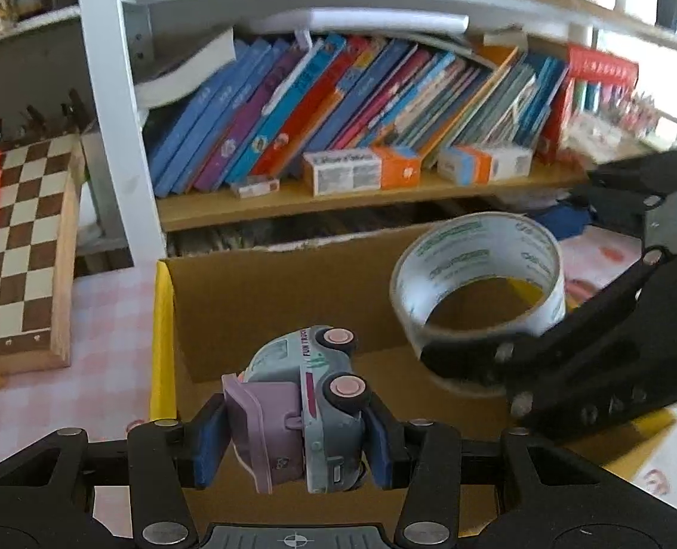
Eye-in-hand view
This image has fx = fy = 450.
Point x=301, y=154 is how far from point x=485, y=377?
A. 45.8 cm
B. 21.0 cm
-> A. 45.8 cm
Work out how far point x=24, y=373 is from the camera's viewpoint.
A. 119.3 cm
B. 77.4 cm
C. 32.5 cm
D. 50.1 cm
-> C. 32.5 cm
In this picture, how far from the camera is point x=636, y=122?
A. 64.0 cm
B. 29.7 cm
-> A. 64.0 cm
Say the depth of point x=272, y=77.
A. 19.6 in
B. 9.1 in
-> A. 19.6 in
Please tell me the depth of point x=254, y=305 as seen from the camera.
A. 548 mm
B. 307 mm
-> B. 307 mm
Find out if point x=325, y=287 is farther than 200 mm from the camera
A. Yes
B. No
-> A. Yes
